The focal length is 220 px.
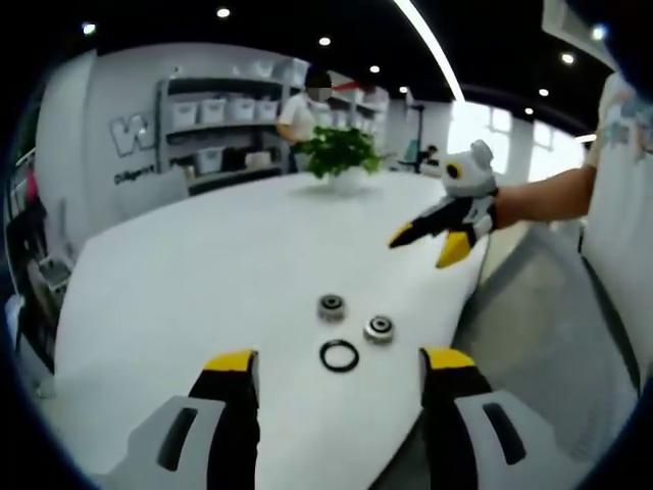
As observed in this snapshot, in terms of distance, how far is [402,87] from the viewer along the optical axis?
4030mm

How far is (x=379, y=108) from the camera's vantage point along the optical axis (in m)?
3.76

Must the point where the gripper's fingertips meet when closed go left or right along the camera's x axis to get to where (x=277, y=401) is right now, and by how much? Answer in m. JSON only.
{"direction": "left", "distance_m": 0.064}

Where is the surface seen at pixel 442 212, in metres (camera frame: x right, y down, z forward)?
(0.158, -0.056, 0.285)

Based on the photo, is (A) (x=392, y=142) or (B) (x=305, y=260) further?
(A) (x=392, y=142)

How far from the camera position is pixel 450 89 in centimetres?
361.5

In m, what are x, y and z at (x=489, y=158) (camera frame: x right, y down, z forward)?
(0.207, -0.123, 0.216)

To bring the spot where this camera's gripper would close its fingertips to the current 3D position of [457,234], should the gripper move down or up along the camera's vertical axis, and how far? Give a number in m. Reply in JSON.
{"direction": "up", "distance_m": 0.077}

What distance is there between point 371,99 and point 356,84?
0.53m

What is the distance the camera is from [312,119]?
1.56 metres

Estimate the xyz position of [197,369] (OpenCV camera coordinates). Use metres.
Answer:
(-0.171, 0.148, 0.203)

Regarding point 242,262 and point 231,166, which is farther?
point 231,166

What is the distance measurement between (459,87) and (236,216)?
5613 mm

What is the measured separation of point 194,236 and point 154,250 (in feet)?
0.43

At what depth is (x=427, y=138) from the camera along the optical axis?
4481 millimetres

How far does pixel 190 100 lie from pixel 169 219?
2136 millimetres

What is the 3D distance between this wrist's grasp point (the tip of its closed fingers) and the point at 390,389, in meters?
0.14

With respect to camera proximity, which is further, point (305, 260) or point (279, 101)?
point (279, 101)

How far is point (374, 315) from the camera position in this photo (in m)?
0.28

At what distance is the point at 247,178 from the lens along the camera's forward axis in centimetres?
260.2

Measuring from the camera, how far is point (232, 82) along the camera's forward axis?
5.140ft

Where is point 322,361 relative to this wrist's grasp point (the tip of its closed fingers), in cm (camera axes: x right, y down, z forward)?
(-1.7, 7.4, 12.0)

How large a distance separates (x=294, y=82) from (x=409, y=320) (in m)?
2.92

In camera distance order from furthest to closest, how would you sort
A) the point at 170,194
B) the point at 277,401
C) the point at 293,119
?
the point at 293,119 > the point at 170,194 > the point at 277,401

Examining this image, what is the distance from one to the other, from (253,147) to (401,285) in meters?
2.87

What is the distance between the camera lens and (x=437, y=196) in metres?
1.03

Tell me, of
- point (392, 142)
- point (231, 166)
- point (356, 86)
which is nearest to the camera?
point (231, 166)
